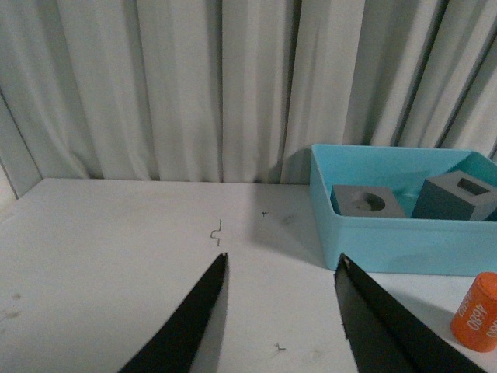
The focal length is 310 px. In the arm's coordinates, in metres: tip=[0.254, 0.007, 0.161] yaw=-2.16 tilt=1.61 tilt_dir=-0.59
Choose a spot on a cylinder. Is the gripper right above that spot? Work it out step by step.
Cylinder: at (477, 313)
Going straight down, the gripper lands: below the image
Offset right in the image ≈ 0.248 m
Offset up in the image ≈ 0.153 m
Image right, in the arm's axes = (cos(yaw), sin(yaw)) = (cos(-2.16), sin(-2.16)) = (-0.556, -0.831)
Image up, in the arm's axes = (-sin(yaw), cos(yaw)) = (0.831, -0.556)
Move = offset right × image right + offset up × image up = 0.248 × (-0.556, -0.831) + 0.153 × (0.831, -0.556) = (-0.011, -0.291) m
Goal = tip + move = (0.254, 0.007) + (-0.011, -0.291) = (0.243, -0.284) m
Length of the move = √((-0.011)² + (-0.291)²) = 0.291 m
Lined up (within 0.02 m)? 0.291 ≥ 0.02, so no
